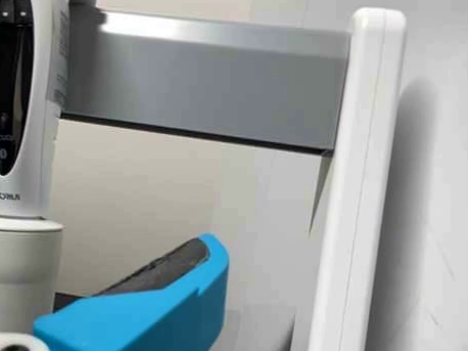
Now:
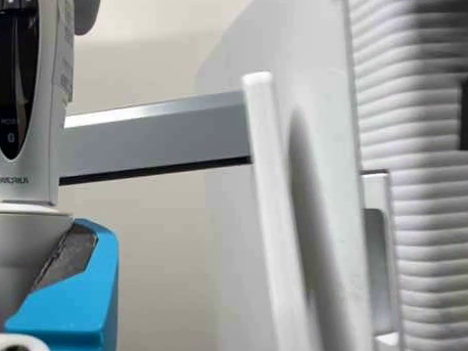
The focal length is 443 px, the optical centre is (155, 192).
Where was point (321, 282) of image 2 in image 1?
[371, 348]
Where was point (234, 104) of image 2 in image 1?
[330, 56]
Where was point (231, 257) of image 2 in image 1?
[242, 231]
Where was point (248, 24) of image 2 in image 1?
out of view
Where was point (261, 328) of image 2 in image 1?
[257, 337]
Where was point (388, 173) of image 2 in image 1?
out of view
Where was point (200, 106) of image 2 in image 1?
[274, 45]
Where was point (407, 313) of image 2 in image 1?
out of view
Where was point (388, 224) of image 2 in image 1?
out of view
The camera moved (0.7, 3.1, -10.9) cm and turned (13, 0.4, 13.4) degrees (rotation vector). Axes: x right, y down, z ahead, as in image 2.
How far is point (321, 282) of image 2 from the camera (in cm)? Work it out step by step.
Same point in image 1: (371, 348)
Lens distortion: too large to triangulate
Estimated depth ≈ 30.0 cm
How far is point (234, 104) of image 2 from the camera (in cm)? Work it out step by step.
Same point in image 1: (330, 56)
Lens distortion: small
Without the rotation = (330, 56) rotated by (-13, -0.4, -13.4) degrees = (295, 126)
Parallax in x = 295 − 234 = 61 px
Pixels from centre = 295 − 155 = 140 px
Depth = (focal length × move right − pixels from centre × move ahead) / parallax = (443 × 0.7 − 140 × (-10.9)) / 61 = (310.1 − (-1526)) / 61 = 1836.1 / 61 = 30.1 cm
